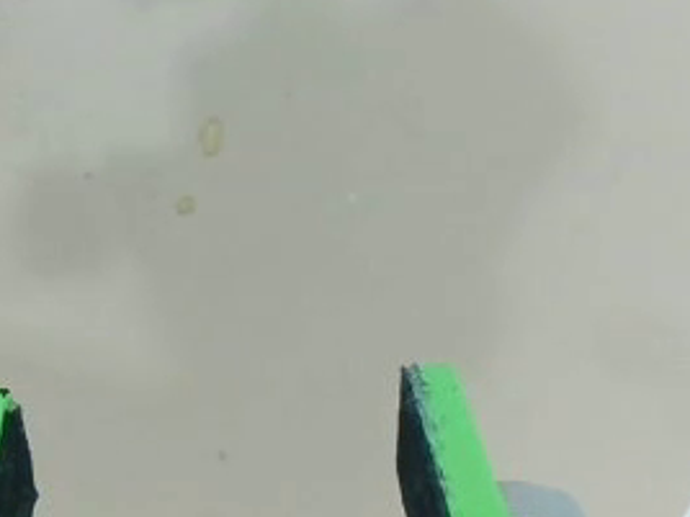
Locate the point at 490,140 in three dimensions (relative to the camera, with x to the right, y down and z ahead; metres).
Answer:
(0.047, -0.037, 0.294)

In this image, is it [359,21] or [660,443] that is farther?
[660,443]

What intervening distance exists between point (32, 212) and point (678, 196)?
0.711 feet

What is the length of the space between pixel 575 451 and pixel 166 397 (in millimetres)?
155

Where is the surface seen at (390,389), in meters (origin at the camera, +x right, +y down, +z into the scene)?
(0.016, 0.045, 0.319)

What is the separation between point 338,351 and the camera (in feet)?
1.015

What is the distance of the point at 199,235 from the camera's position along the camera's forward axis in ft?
0.942

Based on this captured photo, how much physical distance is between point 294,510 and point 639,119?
0.595ft

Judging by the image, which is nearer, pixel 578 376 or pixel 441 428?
pixel 441 428

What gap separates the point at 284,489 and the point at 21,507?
0.677 feet

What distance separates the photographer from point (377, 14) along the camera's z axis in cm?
27.3

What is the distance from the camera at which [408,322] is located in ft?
1.019

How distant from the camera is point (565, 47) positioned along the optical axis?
28.8 cm

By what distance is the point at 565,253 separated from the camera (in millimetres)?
313

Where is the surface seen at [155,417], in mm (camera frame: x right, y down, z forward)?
(-63, 54, 306)

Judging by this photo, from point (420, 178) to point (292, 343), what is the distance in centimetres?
6.8

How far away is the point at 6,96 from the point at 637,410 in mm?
251

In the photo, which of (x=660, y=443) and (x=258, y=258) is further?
(x=660, y=443)

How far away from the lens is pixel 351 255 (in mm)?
299

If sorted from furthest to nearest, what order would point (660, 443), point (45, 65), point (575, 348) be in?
point (660, 443) → point (575, 348) → point (45, 65)

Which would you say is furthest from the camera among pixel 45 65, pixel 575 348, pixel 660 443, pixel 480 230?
pixel 660 443

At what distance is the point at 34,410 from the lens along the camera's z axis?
0.976ft

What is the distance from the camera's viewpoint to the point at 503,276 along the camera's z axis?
12.26 inches
